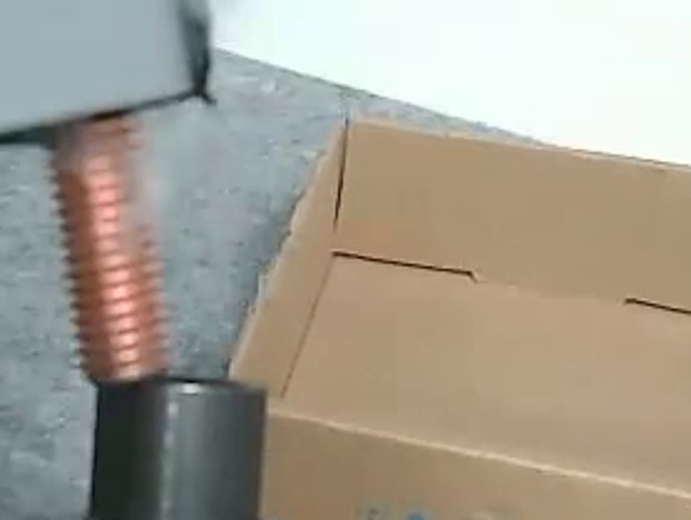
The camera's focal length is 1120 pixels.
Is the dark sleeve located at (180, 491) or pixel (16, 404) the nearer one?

The nearer one is the dark sleeve located at (180, 491).

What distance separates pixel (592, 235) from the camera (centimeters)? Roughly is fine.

Maybe 38 centimeters.

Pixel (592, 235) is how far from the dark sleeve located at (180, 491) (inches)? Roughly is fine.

About 11 inches, straight-line.

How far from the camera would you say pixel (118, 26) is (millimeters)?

About 101 millimeters from the camera.

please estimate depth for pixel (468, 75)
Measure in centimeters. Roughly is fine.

Estimated at 49 centimeters.

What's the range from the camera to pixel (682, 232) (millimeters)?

Depth: 371 millimeters.

